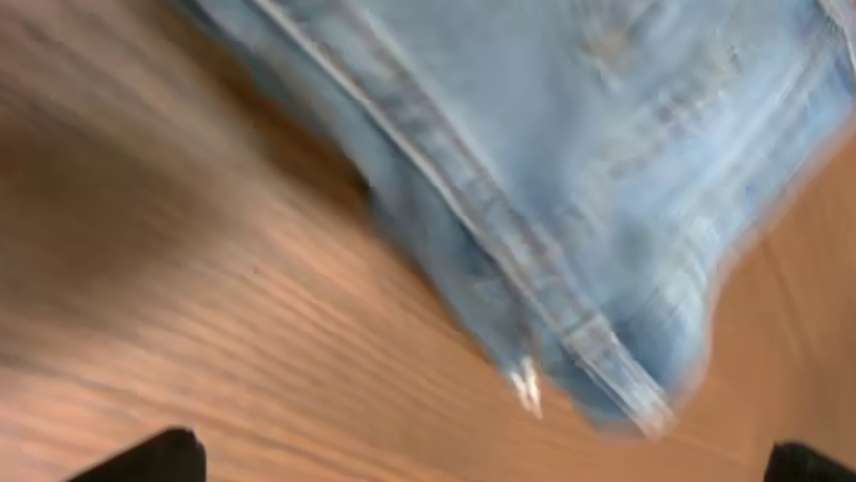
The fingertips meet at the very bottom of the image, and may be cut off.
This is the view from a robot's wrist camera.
Can you tell me how I should move the hand, sideways, vertically and forward or back, to get to the jeans @ (594, 142), in inches?
Answer:
1.1 inches right; 1.3 inches up; 2.8 inches forward
